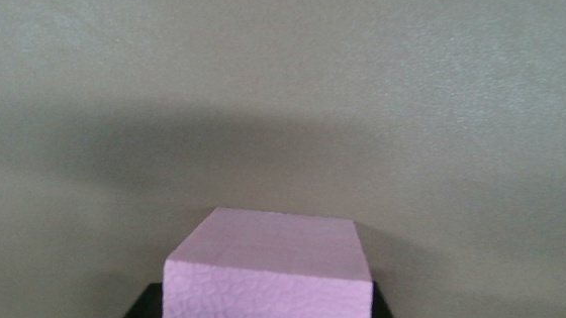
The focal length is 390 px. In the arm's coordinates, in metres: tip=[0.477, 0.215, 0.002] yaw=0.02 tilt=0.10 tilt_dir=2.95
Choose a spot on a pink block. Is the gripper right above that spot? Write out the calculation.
Pink block: at (268, 291)
Going straight down, the gripper lands at: (263, 293)
Offset right in the picture: about 0.010 m
Offset up in the picture: about 0.025 m
Picture right, in the arm's axes = (cos(yaw), sin(yaw)) = (cos(0.02), sin(0.02)) = (1.000, 0.020)
Picture up, in the arm's axes = (-sin(yaw), cos(yaw)) = (-0.020, 1.000)
Move = offset right * picture right + offset up * picture up = 0.010 * (1.000, 0.020) + 0.025 * (-0.020, 1.000) = (0.009, 0.025) m
New position = tip + move = (0.477, 0.215) + (0.009, 0.025) = (0.486, 0.240) m
Length of the move = sqrt(0.009^2 + 0.025^2) = 0.027 m
Lined up (within 0.02 m)? 0.027 >= 0.02, so no
